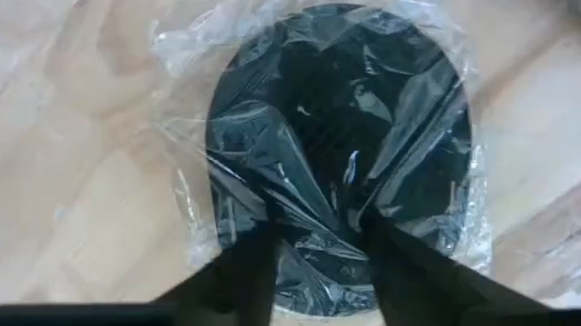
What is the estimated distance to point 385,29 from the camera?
105mm

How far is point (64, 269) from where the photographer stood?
0.11 m

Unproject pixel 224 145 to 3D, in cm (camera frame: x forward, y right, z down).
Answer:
(10.9, -2.0, -0.5)

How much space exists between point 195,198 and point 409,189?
0.220 ft

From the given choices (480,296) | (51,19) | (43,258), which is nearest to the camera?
(480,296)

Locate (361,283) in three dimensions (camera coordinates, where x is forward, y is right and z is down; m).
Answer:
(0.115, 0.023, 0.039)

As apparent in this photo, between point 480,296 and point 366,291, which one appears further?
point 366,291

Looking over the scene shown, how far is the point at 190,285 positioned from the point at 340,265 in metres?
0.06

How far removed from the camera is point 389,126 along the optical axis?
10.7cm

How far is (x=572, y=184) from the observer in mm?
111

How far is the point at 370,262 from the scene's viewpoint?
0.10 metres

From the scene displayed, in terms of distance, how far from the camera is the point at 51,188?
0.353 feet

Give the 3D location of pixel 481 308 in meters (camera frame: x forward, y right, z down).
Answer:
(0.056, 0.030, 0.023)

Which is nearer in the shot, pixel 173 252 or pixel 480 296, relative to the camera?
pixel 480 296

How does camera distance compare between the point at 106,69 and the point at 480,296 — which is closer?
the point at 480,296

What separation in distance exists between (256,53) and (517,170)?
8.7cm

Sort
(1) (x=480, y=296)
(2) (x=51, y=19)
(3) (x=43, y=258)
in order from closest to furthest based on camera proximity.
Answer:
(1) (x=480, y=296) → (2) (x=51, y=19) → (3) (x=43, y=258)

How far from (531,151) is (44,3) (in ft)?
0.47

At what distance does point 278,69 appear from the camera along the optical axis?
107 millimetres

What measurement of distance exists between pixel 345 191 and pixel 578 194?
0.243 ft

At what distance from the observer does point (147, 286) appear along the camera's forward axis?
11.5 centimetres

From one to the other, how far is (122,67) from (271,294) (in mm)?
73

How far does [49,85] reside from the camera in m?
0.10
